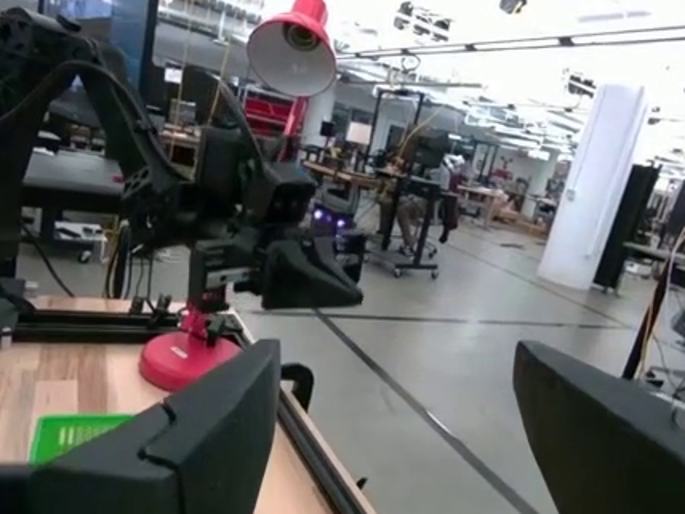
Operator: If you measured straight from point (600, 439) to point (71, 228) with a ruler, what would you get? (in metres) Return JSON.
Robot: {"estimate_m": 4.009}
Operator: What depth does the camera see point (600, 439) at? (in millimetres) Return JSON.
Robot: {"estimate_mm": 74}
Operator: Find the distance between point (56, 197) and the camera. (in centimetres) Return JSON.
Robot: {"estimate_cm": 107.8}
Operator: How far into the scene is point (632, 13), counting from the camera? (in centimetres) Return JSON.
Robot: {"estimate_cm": 452.3}
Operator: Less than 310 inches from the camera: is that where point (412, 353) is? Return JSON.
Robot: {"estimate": true}
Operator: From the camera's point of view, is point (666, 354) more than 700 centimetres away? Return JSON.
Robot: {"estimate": false}
